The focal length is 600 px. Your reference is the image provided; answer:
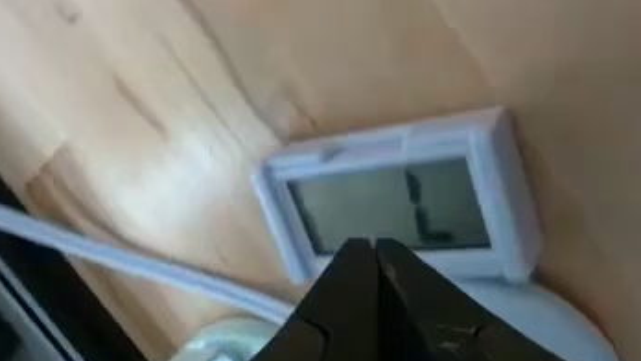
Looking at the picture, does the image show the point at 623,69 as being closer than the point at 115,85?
Yes

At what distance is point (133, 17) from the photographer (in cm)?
16.0

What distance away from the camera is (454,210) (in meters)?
0.12

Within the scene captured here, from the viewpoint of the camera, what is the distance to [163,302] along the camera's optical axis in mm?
214

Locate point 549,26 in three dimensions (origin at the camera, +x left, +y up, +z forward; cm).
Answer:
(-4.3, 2.9, 11.1)

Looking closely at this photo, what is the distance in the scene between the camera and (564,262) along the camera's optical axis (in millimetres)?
132

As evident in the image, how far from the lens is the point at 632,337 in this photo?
13.3 centimetres

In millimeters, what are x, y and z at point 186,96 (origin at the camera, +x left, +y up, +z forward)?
(37, 23, 164)

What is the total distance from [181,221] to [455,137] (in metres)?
0.10

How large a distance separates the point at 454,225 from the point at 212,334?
0.10 metres

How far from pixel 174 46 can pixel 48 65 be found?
0.179 feet

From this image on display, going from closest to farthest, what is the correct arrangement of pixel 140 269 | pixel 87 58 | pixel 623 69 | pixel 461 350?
1. pixel 461 350
2. pixel 623 69
3. pixel 87 58
4. pixel 140 269

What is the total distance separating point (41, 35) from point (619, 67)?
16.0 cm

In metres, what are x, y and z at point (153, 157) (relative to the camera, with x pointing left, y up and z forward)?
(0.051, 0.007, 0.183)

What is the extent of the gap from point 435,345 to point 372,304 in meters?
0.01

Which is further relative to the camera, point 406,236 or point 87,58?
point 87,58

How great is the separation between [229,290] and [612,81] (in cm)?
12.8

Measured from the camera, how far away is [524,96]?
11.9cm

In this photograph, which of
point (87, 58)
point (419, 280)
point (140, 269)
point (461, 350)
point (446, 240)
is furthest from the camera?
point (140, 269)

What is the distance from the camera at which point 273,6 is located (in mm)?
137

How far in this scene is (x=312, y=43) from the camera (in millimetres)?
137

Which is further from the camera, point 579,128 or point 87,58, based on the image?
point 87,58

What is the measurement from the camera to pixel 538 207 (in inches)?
5.07
